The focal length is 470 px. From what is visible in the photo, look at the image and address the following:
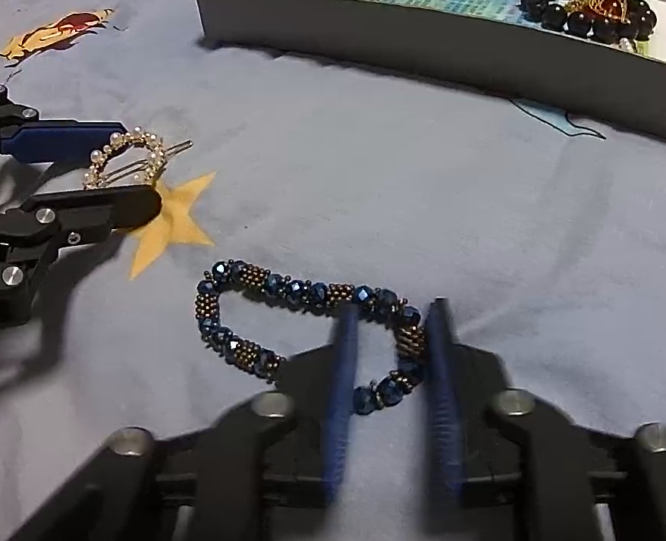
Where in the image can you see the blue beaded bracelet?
(311, 287)

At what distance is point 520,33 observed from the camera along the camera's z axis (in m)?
0.16

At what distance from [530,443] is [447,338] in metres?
0.04

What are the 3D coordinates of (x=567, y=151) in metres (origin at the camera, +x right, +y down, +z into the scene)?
(0.086, -0.043, 0.153)

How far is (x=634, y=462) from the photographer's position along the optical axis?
6.0 cm

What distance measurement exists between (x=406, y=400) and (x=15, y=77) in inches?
11.94

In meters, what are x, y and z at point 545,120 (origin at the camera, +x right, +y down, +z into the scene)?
(0.085, -0.059, 0.167)

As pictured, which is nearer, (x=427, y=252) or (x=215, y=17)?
(x=427, y=252)

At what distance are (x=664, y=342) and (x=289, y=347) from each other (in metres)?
0.10

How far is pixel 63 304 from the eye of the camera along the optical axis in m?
0.15

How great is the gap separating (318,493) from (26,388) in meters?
0.12

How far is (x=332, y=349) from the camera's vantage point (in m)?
0.10

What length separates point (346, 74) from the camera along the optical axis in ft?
0.67

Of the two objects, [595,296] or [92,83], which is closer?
[595,296]

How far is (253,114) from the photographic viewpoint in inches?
7.56

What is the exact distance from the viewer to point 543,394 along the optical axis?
0.10 m

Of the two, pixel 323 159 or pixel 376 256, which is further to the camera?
pixel 323 159

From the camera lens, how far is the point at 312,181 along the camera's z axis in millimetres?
163
